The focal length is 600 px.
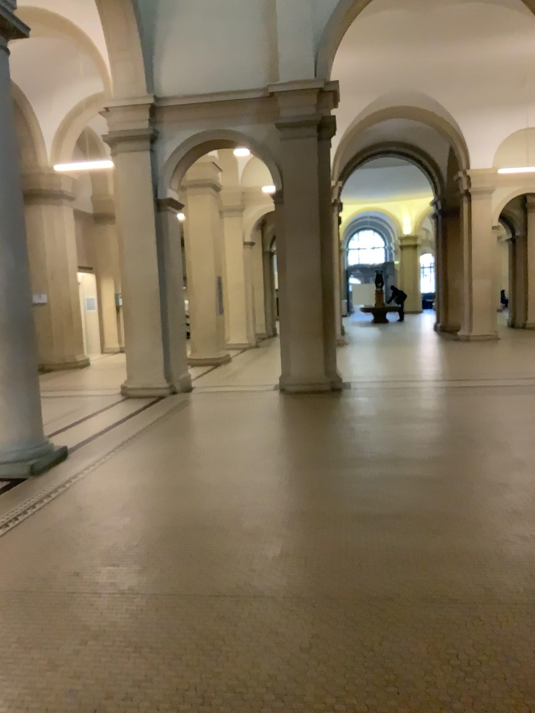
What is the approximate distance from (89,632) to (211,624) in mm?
572

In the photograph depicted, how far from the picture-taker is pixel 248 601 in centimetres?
302

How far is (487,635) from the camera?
2658 mm

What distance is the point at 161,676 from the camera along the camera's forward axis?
2461 mm

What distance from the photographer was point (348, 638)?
2674 mm

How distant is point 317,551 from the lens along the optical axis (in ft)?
11.7

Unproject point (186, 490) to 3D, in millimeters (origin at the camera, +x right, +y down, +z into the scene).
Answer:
(-629, 1118, 4711)

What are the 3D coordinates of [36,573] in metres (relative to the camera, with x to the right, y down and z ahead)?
(-1.31, 1.29, 3.41)

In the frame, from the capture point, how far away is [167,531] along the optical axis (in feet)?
12.9

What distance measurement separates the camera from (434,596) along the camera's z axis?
3000 millimetres

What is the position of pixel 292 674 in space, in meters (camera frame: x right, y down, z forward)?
(0.11, 1.34, 2.45)

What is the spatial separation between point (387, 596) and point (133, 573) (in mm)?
1399

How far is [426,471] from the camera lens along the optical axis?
495cm

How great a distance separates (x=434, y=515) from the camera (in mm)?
4055
